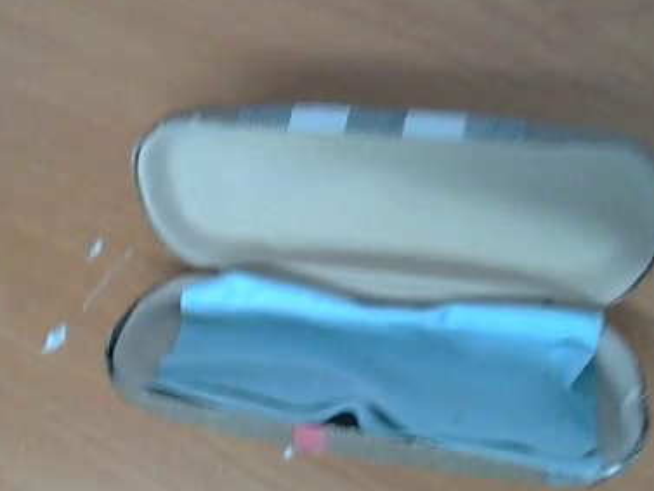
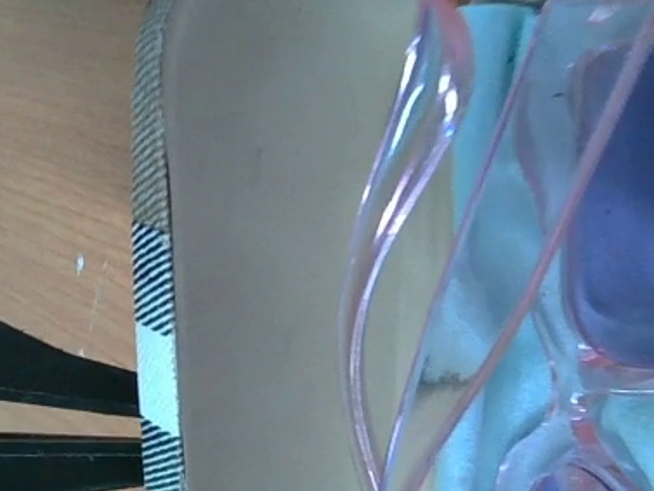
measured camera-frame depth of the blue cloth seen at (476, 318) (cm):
14
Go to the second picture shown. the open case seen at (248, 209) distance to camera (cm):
10
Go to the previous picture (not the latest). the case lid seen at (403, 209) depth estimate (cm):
23
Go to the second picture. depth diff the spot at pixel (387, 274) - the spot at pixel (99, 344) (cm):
-10
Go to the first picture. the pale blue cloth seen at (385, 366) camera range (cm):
22
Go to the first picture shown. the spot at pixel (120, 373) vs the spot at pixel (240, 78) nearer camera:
spot at pixel (120, 373)
